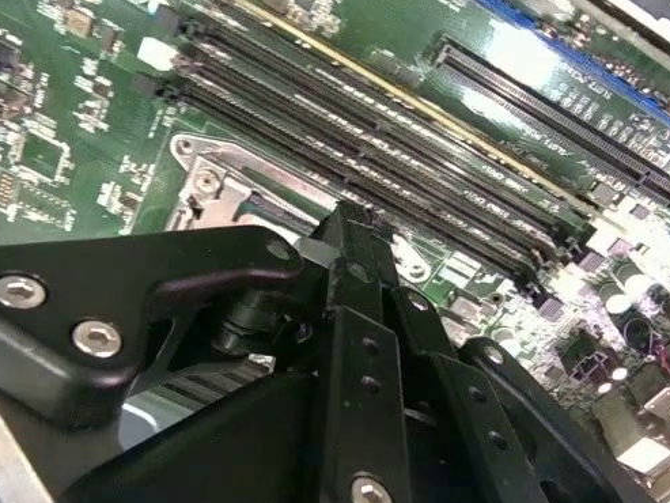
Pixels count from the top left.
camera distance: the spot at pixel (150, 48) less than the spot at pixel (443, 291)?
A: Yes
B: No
A: Yes

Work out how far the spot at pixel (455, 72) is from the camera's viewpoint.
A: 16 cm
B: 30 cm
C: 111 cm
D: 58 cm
A: 16 cm

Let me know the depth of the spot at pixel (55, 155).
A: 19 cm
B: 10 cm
A: 19 cm

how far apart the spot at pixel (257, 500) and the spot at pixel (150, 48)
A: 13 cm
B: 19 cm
A: 13 cm

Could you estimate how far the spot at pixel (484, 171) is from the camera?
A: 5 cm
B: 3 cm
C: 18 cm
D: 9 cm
C: 18 cm

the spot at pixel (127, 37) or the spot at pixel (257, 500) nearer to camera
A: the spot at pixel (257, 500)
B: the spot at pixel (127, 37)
A: the spot at pixel (257, 500)

